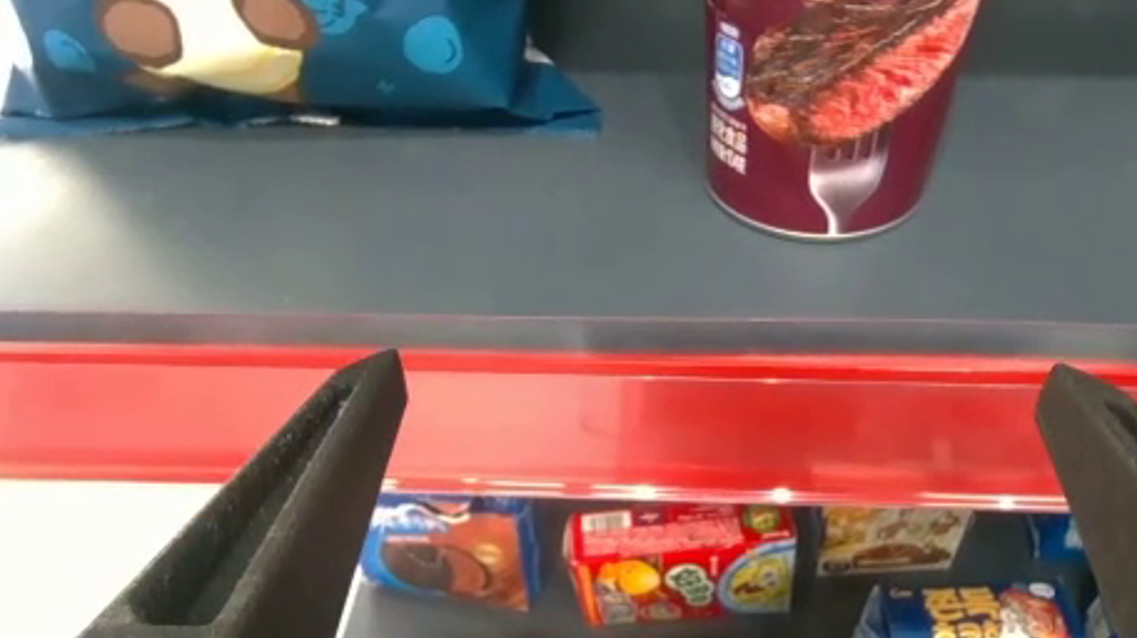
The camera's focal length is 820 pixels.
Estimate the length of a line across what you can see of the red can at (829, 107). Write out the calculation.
True size: about 6.0 cm
Edges: (711, 107), (948, 107)
Apparent size = 948 - 711 = 237 px
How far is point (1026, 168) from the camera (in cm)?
24.3
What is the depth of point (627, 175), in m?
0.242
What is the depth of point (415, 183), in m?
0.240
